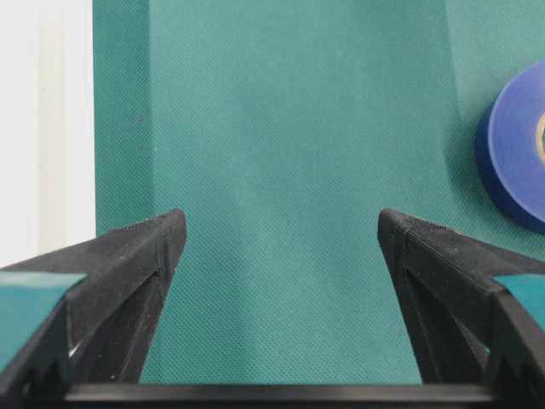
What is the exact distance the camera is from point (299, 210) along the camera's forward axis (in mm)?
236

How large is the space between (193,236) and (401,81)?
4.60 inches

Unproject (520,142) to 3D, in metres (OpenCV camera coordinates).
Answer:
(0.103, -0.023, 0.216)

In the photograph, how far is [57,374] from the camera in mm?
93

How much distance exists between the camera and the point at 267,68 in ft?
0.82

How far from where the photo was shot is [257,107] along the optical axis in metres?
0.25

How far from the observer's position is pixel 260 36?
255 millimetres

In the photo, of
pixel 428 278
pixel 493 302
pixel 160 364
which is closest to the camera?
pixel 493 302

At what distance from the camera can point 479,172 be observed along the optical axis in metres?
0.23

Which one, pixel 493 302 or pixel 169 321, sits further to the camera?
pixel 169 321

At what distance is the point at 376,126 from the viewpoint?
242 millimetres

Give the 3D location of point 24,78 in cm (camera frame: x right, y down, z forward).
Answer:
(-11.3, -5.8, 25.7)

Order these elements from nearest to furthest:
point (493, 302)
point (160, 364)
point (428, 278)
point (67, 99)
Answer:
point (493, 302) < point (428, 278) < point (160, 364) < point (67, 99)

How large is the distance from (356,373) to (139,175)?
4.96 inches

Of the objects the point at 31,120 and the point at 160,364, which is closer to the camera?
the point at 160,364

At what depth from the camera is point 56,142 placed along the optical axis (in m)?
0.25

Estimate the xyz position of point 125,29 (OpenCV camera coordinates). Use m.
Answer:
(-0.066, -0.082, 0.260)

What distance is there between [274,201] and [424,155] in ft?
0.23

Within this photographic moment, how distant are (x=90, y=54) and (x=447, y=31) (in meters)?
0.16

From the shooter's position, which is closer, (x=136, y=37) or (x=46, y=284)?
(x=46, y=284)

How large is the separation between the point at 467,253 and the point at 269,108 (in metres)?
0.15

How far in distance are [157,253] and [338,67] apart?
0.478 feet

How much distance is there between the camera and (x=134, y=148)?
0.25 m
